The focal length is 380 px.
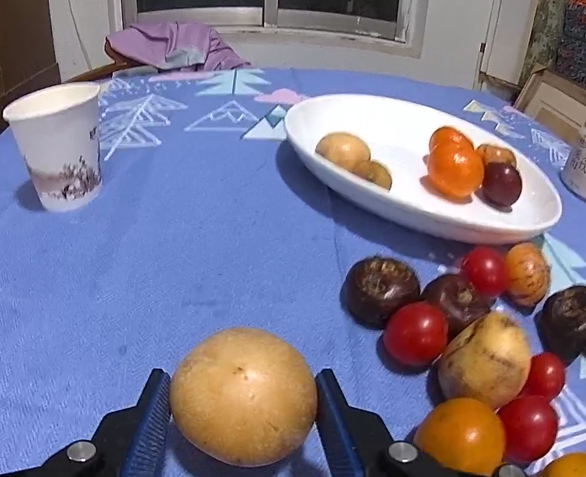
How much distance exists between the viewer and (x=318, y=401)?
0.108 m

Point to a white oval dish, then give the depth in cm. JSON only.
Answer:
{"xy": [422, 214], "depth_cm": 22.0}

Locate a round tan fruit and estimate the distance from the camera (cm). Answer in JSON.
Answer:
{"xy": [243, 394], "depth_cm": 9.8}

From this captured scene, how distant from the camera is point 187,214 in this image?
0.253 metres

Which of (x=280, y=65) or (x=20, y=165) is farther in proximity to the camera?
(x=280, y=65)

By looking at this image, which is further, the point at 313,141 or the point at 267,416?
the point at 313,141

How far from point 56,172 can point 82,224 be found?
4.3cm

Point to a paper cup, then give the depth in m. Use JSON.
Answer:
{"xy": [57, 152], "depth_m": 0.220}

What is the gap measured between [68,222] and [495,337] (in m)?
0.265

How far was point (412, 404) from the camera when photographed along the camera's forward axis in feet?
0.516

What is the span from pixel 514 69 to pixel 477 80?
200mm

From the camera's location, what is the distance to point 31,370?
14.0 cm

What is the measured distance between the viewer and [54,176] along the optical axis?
0.752 ft

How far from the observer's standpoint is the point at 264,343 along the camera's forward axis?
112 millimetres

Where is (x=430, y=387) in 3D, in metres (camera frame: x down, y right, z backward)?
(0.069, 0.068, -0.166)

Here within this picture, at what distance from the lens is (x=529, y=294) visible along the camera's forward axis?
200 mm

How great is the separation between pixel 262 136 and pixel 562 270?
0.303m

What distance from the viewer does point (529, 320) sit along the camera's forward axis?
8.17 inches

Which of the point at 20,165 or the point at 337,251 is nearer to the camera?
the point at 337,251

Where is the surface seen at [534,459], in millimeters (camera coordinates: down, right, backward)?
(90, 111, -122)
